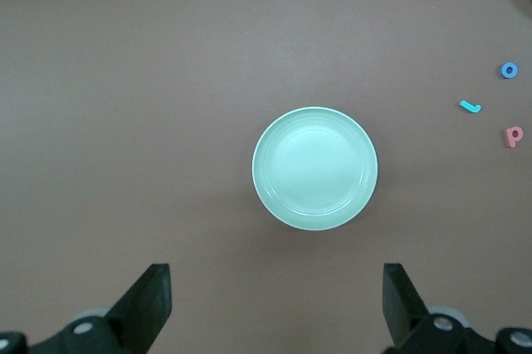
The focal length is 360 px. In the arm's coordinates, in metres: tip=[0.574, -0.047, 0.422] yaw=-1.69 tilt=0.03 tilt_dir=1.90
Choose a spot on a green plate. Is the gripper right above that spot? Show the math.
Green plate: pixel (314, 163)
Where the gripper would land: (301, 147)
Offset right in the picture ≈ 0.021 m
Offset up in the picture ≈ -0.028 m
Picture right, in the arm's axes = (cos(yaw), sin(yaw)) = (cos(-1.69), sin(-1.69)) = (-0.119, -0.993)
Picture up, in the arm's axes = (-sin(yaw), cos(yaw)) = (0.993, -0.119)
Move = offset right * picture right + offset up * picture up = 0.021 * (-0.119, -0.993) + (-0.028) * (0.993, -0.119) = (-0.030, -0.018) m
Target = tip + move = (0.574, -0.047) + (-0.030, -0.018) = (0.544, -0.065) m
Distance to move = sqrt((-0.030)^2 + (-0.018)^2) = 0.035 m
Lined up (within 0.02 m)? 0.035 >= 0.02, so no
